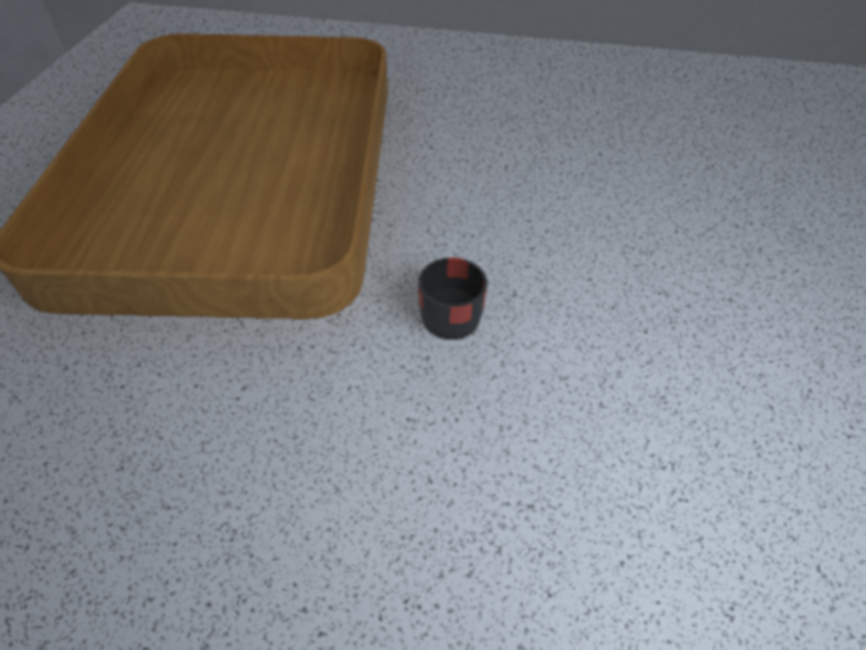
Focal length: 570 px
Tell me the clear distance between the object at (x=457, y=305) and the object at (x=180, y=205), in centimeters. Around 4.6 centimetres.
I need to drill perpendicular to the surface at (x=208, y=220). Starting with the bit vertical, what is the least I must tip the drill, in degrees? Around 0°.
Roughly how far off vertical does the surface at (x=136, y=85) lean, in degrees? Around 0°.
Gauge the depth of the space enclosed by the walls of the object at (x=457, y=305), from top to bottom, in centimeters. Around 2.7 centimetres.
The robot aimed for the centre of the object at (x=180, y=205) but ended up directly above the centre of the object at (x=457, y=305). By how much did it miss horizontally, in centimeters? Around 25.0 centimetres.
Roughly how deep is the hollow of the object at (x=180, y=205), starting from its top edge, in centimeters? Around 3.5 centimetres.
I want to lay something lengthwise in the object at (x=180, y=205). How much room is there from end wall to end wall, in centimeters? Around 33.5 centimetres.
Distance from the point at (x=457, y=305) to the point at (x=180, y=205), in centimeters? Around 25.8 centimetres.
